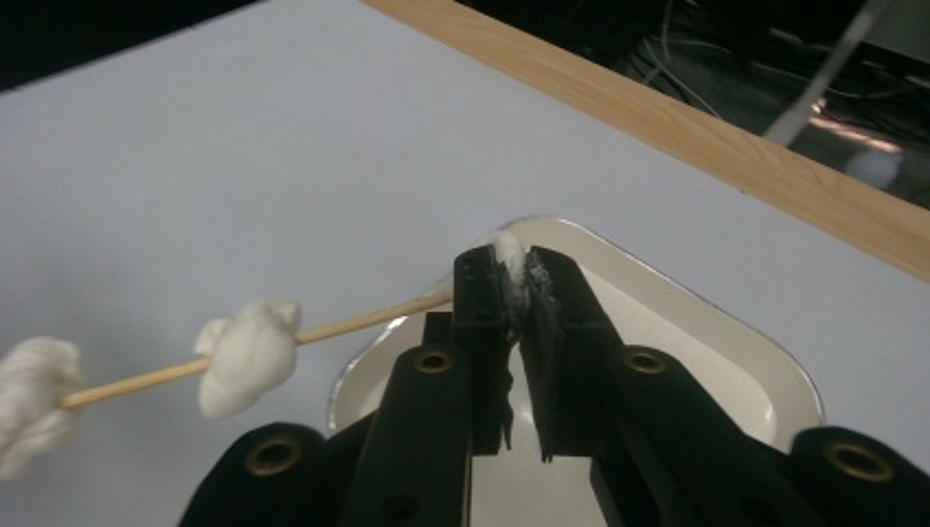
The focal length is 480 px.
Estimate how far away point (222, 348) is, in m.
0.090
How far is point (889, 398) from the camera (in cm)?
20.5
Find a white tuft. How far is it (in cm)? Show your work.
Pixel: (40, 367)
Opposite edges: (41, 339), (41, 453)
Size in pixels = 453 - 339 = 114 px
Real size ≈ 2.2 cm
Distance = focal length * real size / size in pixels = 480 * 2.2 / 114 = 9.3 cm
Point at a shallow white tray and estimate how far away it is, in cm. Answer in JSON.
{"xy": [527, 492], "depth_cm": 17.4}
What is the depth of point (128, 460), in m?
0.177
